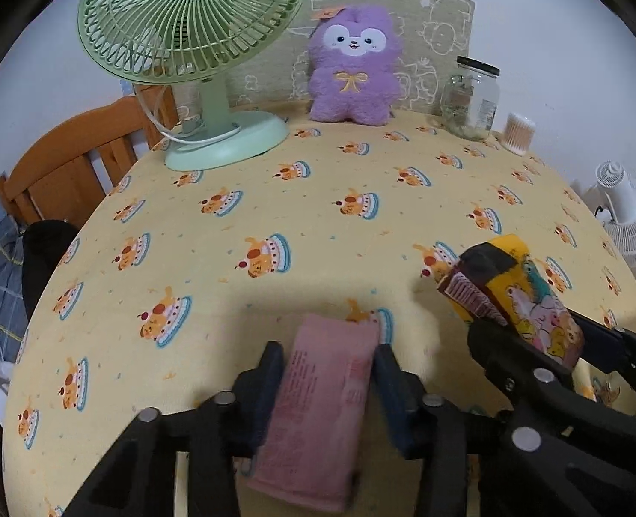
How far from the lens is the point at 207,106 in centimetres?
26.9

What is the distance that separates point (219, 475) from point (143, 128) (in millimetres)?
585

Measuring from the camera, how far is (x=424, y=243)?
175mm

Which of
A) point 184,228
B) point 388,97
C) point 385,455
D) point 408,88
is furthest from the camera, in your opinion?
point 408,88

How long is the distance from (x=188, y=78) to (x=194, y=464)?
10.75 inches

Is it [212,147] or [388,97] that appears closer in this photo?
[212,147]

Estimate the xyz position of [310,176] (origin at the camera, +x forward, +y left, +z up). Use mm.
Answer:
(238, 7, 76)

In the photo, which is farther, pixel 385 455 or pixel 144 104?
pixel 144 104

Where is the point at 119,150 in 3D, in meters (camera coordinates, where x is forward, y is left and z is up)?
(0.431, 0.444, 0.254)

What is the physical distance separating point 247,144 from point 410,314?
0.252 m

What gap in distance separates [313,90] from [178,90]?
283 millimetres

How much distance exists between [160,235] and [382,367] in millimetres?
191

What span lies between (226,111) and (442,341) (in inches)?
13.32

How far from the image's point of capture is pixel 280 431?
0.290 feet

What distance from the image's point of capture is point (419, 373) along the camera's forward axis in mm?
113

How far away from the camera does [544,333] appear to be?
71 mm

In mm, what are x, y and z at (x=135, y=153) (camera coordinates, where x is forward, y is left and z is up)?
(466, 420, 253)

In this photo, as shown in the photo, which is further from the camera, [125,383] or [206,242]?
[206,242]

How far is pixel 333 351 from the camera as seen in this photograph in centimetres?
11.5

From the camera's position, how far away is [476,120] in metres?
0.319

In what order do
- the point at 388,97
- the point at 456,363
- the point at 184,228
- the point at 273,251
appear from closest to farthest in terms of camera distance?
1. the point at 456,363
2. the point at 273,251
3. the point at 184,228
4. the point at 388,97

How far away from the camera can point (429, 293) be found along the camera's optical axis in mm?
146

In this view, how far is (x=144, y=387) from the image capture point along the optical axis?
4.21 inches
